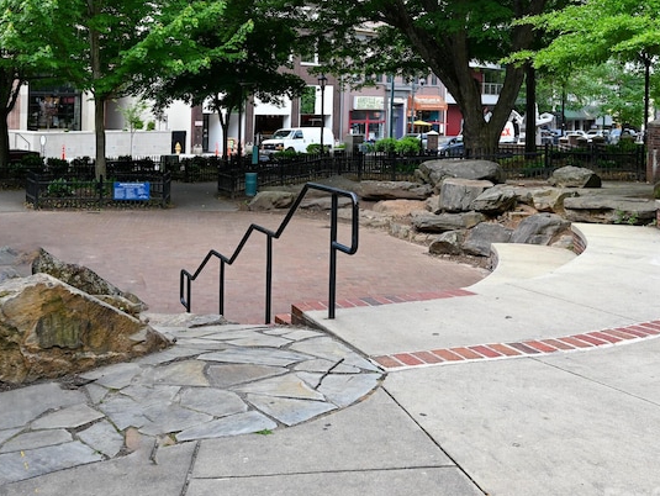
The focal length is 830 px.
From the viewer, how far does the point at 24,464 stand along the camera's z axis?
3755mm

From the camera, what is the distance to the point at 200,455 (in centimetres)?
386

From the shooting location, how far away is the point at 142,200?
76.7 feet

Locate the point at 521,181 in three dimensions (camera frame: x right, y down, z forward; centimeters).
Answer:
(589, -203, 2547)

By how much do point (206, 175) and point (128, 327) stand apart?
2820cm

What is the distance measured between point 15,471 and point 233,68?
27278 millimetres

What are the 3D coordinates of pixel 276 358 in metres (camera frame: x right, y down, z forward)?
(-0.35, 0.72, 5.41)

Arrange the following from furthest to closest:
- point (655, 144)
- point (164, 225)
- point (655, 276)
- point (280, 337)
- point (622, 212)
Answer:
point (655, 144) → point (164, 225) → point (622, 212) → point (655, 276) → point (280, 337)

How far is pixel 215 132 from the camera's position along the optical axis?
60.9 m

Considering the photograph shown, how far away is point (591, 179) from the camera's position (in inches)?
853

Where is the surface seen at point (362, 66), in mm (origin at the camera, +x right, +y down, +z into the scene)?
(1334, -7561, 34519)

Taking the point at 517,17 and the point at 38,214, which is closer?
the point at 38,214

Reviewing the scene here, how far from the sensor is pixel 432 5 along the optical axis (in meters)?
27.4

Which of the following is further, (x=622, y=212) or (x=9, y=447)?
(x=622, y=212)

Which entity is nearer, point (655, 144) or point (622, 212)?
point (622, 212)

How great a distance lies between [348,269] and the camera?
1394cm

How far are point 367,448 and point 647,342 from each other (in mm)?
3094

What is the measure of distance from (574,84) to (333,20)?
37945mm

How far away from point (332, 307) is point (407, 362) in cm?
129

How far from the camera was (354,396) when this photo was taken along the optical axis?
184 inches

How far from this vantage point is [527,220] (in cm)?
1535

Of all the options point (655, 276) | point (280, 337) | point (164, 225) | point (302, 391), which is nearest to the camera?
point (302, 391)

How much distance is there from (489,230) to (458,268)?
215 centimetres
